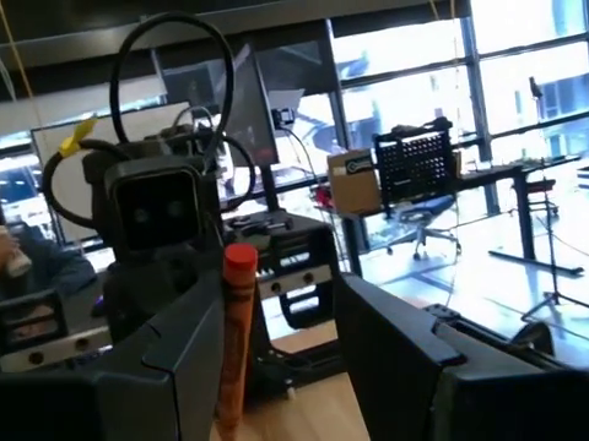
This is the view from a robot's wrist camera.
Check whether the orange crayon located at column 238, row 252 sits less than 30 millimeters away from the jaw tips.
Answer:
Yes
